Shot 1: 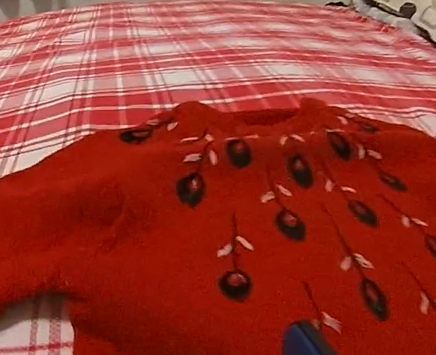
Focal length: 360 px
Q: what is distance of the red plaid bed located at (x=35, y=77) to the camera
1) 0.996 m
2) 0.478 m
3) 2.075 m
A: 2) 0.478 m
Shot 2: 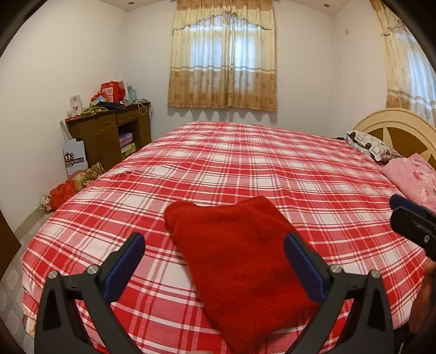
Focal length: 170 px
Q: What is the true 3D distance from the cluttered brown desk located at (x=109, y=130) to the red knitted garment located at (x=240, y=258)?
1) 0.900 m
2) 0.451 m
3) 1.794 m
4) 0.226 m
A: 3) 1.794 m
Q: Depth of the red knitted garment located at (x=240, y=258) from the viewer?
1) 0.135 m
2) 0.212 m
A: 2) 0.212 m
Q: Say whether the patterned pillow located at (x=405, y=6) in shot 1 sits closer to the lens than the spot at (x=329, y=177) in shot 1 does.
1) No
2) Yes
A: 1) No
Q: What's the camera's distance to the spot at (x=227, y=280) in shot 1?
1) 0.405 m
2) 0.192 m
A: 2) 0.192 m
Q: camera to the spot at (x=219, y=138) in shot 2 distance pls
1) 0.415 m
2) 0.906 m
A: 2) 0.906 m
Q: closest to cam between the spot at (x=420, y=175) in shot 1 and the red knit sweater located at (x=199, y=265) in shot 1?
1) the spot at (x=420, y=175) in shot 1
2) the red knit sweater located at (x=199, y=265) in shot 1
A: 2) the red knit sweater located at (x=199, y=265) in shot 1
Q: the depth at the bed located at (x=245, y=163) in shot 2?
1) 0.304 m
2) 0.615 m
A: 2) 0.615 m
